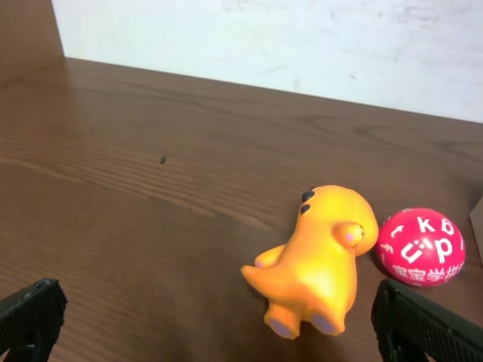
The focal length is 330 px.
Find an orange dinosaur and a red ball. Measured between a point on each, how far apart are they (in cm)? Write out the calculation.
Orange dinosaur: pixel (303, 273), depth ≈ 21.1 cm
Red ball: pixel (422, 247), depth ≈ 24.5 cm
Gap in the image plane ≈ 10.0 cm
Depth gap = 24.5 - 21.1 = 3.4 cm
Distance = √(gap in the image plane² + depth gap²) = √(10.0² + 3.4²) = 10.6 cm
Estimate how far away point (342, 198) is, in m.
0.271
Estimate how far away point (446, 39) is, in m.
0.473
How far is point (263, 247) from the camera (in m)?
0.306
